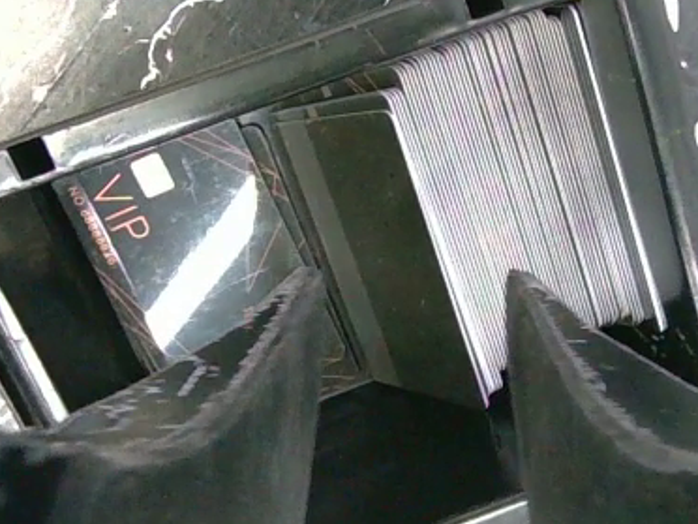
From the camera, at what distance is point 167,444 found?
2.87 inches

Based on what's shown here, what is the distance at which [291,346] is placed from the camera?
118 mm

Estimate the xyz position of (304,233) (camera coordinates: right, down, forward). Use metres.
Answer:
(-0.012, -0.008, 0.217)

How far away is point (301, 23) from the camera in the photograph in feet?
0.684

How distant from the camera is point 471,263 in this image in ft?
0.596

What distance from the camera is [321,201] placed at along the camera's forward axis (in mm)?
213

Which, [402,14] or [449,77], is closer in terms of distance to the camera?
[402,14]

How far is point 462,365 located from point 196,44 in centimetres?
11.6

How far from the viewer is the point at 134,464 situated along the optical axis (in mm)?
60

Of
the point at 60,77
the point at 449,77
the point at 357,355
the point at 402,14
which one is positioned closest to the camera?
the point at 402,14

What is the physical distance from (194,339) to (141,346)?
0.016m

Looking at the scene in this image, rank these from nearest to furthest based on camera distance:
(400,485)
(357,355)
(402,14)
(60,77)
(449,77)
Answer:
(402,14)
(449,77)
(400,485)
(60,77)
(357,355)

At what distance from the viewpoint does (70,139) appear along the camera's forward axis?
141 millimetres

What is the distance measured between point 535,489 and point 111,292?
148mm

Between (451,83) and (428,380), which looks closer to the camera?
(451,83)

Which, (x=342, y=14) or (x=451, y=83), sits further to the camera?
(x=342, y=14)

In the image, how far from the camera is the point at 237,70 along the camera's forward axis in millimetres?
140

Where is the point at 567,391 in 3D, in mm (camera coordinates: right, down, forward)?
(28, 16, 92)

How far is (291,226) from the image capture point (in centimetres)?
21.7

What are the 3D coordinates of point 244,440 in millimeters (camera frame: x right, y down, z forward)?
(-12, 21, 91)

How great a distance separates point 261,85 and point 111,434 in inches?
3.22

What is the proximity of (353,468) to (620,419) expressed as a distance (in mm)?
136

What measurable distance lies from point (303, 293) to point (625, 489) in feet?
0.251
